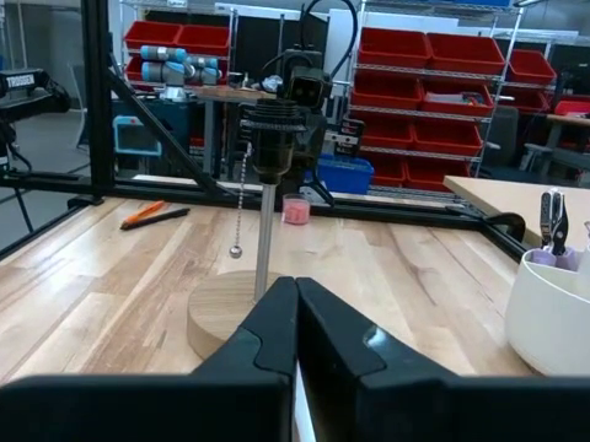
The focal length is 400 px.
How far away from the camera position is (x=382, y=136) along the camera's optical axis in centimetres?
348.3

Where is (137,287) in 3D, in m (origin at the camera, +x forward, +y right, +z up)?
(0.450, -0.185, -0.079)

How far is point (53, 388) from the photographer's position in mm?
33

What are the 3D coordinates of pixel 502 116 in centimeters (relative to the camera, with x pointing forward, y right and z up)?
(342.1, 169.6, 86.6)

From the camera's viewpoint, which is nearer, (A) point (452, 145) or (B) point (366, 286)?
(B) point (366, 286)

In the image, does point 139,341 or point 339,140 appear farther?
point 339,140

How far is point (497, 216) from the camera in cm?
76.9

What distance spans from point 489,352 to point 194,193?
1.805ft

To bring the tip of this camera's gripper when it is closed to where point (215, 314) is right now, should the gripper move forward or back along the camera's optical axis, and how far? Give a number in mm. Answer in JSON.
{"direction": "forward", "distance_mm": 261}

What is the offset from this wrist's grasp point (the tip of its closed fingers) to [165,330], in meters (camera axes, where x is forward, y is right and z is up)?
(0.273, -0.129, -0.090)

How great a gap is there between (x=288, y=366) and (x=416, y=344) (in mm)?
388

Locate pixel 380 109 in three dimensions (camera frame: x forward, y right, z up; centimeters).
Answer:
(336.7, 70.0, 92.3)

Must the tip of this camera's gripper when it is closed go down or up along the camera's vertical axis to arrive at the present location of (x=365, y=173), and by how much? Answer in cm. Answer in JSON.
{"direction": "up", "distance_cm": 30.4}

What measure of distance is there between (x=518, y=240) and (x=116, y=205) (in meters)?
0.726

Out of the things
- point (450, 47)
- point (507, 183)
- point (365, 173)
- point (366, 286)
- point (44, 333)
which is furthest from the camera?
point (450, 47)

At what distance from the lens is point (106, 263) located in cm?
49.4

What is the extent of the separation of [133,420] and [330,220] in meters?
0.708

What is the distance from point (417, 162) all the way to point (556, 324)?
3.249 m

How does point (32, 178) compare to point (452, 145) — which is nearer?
point (32, 178)

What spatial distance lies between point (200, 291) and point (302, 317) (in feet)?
1.103

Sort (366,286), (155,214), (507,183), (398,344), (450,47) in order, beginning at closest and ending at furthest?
(398,344), (366,286), (155,214), (507,183), (450,47)

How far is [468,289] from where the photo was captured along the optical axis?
1.766 ft

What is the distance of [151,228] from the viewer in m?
0.612

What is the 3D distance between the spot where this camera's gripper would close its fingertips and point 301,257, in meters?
0.465

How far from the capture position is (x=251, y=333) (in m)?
0.071

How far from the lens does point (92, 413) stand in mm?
34

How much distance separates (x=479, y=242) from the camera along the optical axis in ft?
2.329
